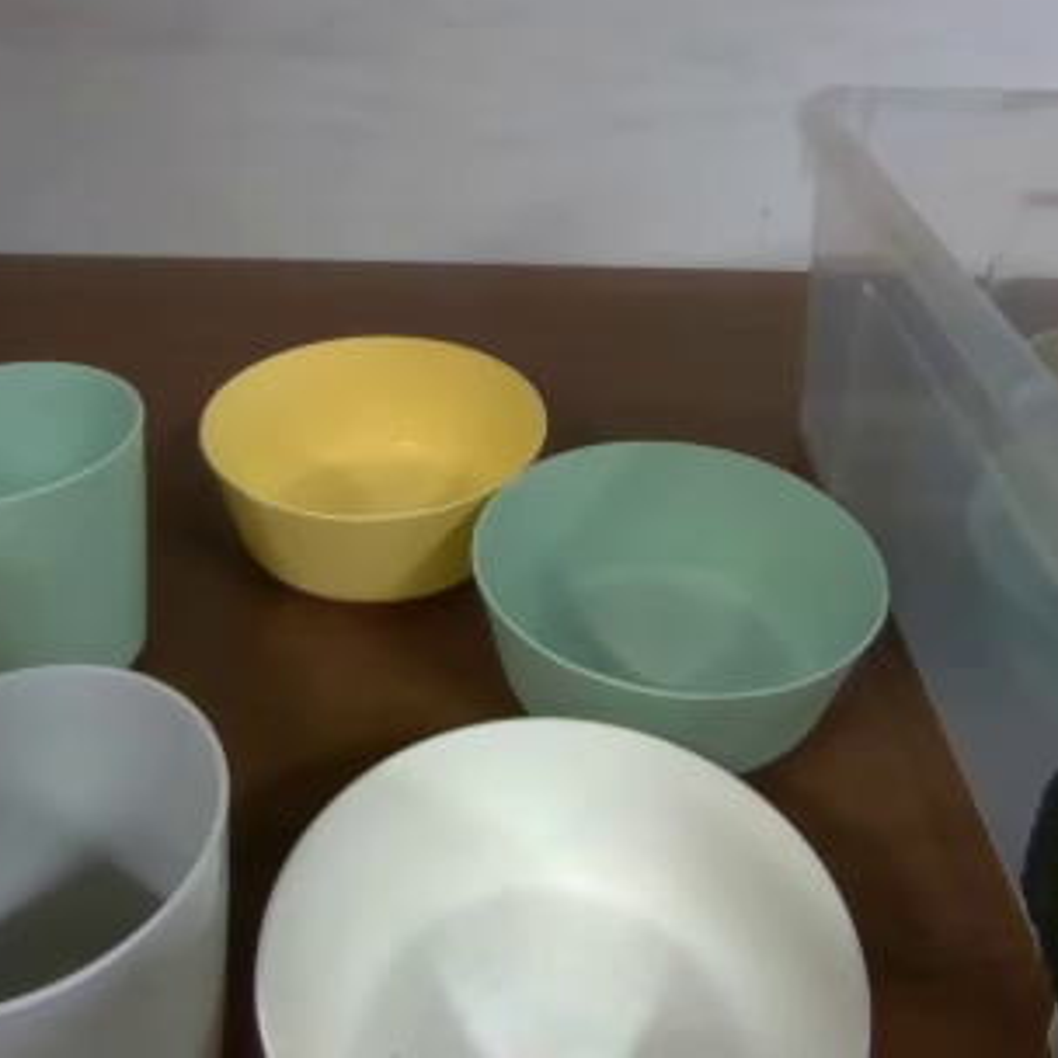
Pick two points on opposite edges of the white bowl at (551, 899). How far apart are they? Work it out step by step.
Physical span ≈ 11.7 cm
Edge pixels: (276, 889), (833, 889)
Span in the image = 833 − 276 = 557 px
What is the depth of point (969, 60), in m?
0.57
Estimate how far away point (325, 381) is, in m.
0.43
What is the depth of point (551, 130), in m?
0.59
